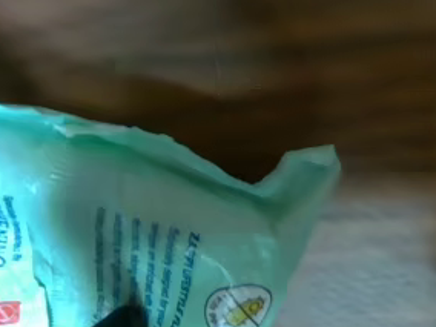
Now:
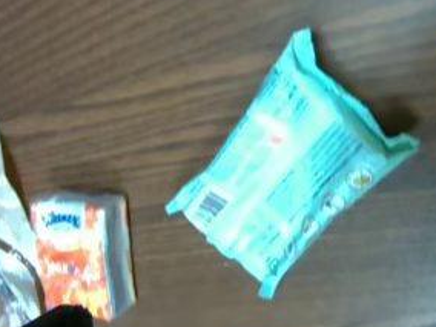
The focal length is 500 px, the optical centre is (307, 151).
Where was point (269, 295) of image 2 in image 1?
out of view
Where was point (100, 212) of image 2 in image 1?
out of view
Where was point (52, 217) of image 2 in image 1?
out of view
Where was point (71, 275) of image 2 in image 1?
out of view
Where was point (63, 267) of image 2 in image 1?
out of view
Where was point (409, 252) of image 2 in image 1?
out of view
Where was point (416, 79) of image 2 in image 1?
out of view
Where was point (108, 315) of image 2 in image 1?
out of view
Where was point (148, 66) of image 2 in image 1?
out of view
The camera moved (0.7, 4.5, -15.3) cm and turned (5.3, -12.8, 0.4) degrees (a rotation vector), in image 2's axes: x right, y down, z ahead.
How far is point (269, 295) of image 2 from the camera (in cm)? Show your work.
Match in image 1: out of view, so can't triangulate
Depth by eye ~ 28.9 cm
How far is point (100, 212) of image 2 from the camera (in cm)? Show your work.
Match in image 1: out of view, so can't triangulate
Depth by eye ~ 28.4 cm
